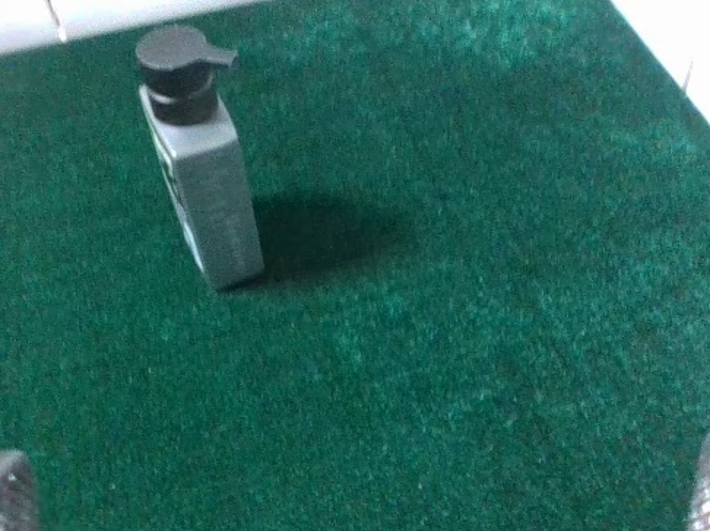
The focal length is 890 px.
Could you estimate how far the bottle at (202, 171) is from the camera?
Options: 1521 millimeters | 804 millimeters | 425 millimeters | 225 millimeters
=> 425 millimeters
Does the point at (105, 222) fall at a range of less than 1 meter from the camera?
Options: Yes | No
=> Yes
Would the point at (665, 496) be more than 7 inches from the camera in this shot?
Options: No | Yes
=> Yes
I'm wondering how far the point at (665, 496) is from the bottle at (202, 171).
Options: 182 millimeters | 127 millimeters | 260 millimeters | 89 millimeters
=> 260 millimeters
